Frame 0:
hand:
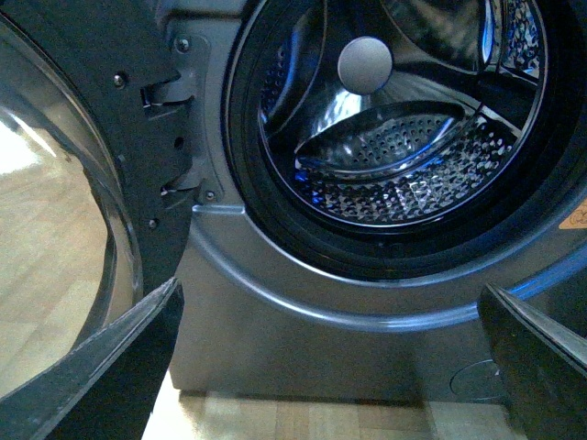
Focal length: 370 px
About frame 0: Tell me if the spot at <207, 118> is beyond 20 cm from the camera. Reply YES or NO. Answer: YES
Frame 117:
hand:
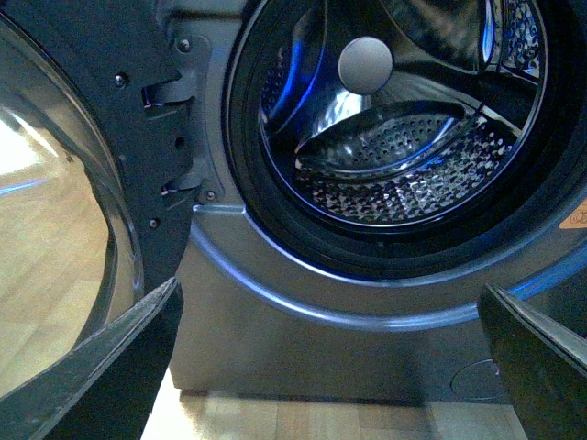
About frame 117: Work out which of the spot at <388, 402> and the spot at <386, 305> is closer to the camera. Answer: The spot at <386, 305>
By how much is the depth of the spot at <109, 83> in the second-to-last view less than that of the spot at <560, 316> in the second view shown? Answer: 24.1 cm
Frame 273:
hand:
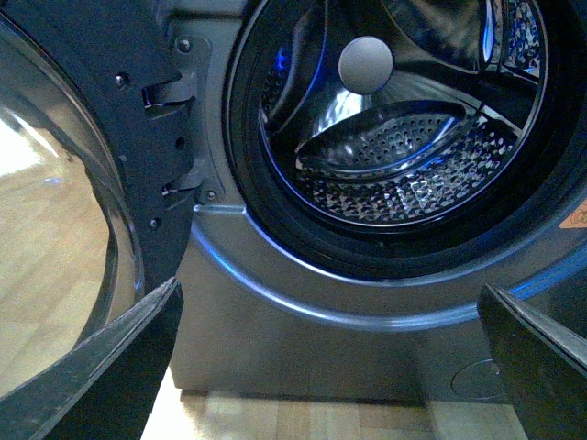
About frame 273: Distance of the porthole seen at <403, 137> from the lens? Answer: 77.0 cm
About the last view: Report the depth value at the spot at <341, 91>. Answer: 77.1 cm
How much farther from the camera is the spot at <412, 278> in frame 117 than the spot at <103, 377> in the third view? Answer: 41.6 cm
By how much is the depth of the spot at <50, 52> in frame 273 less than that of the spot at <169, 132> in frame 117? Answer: 11.1 cm
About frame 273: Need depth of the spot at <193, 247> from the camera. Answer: 44.1 cm
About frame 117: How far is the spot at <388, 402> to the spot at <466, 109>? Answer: 58.7 cm
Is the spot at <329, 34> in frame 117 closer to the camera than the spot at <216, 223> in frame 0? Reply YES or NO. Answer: NO
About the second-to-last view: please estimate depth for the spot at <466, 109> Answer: 74.0 cm
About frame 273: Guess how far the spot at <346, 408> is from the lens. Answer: 63.1 cm
